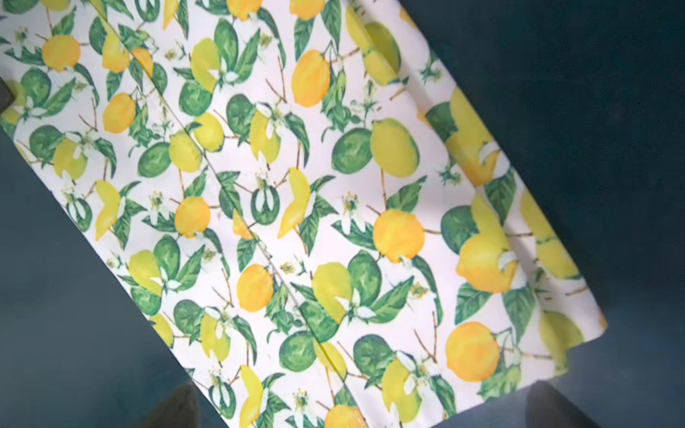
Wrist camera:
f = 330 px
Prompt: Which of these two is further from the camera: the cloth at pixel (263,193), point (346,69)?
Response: The cloth at pixel (263,193).

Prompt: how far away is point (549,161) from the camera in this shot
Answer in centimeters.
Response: 12.5 centimeters.

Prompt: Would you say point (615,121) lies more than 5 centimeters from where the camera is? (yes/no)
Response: Yes.

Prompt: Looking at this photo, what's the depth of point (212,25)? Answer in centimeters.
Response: 17.9 centimeters.

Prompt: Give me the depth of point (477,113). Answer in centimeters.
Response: 13.4 centimeters.

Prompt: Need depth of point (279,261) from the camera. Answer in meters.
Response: 0.182 meters.

